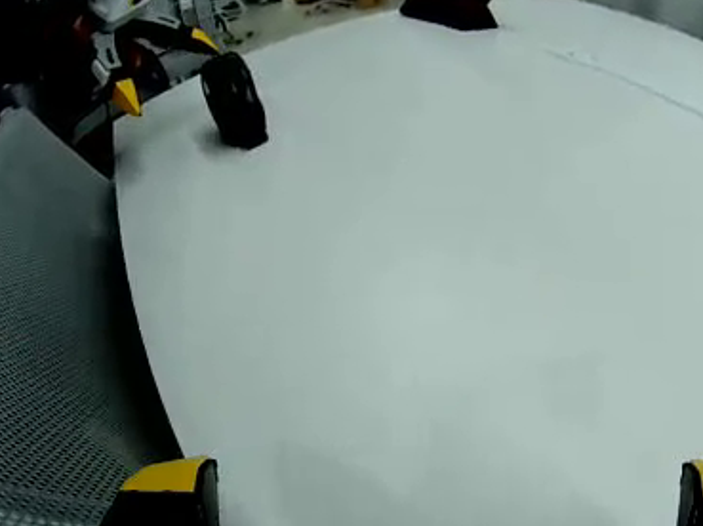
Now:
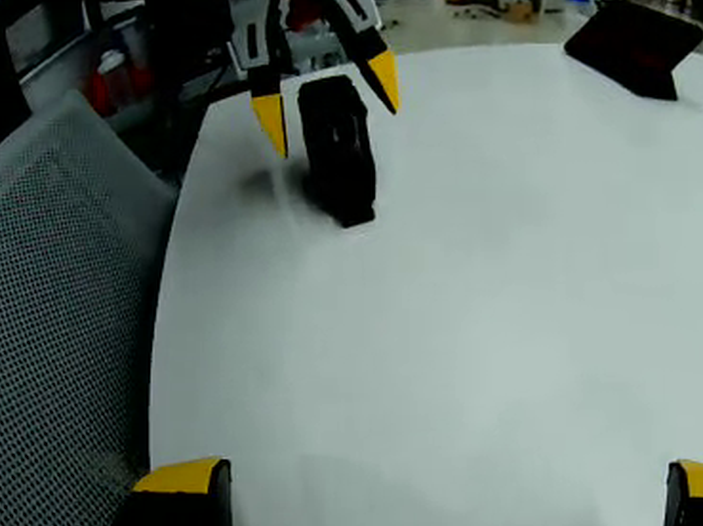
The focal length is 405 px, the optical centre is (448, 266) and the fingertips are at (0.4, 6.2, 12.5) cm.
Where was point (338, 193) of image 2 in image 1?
[237, 130]
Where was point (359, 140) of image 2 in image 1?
[249, 90]
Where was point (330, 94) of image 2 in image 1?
[223, 64]
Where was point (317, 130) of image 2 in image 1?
[219, 87]
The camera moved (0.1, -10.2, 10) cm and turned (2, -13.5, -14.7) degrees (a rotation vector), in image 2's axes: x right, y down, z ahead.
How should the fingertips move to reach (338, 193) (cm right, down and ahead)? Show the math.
Match in image 1: (237, 130)
Lens distortion: too large to triangulate
Depth ≈ 27.1 cm
Right of the camera ≈ -7.7 cm
Down from the camera ≈ -5.1 cm
From the fingertips = (right, down, depth) - fingertips = (-7.7, -5.1, 27.1) - (0.4, 6.2, 12.5) = (-8.1, -11.3, 14.6) cm
Between the fingers? no
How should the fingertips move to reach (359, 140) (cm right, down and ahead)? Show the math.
Match in image 1: (249, 90)
Lens distortion: too large to triangulate
Depth ≈ 26.2 cm
Right of the camera ≈ -6.1 cm
Down from the camera ≈ -8.6 cm
From the fingertips = (right, down, depth) - fingertips = (-6.1, -8.6, 26.2) - (0.4, 6.2, 12.5) = (-6.5, -14.8, 13.7) cm
Between the fingers? no
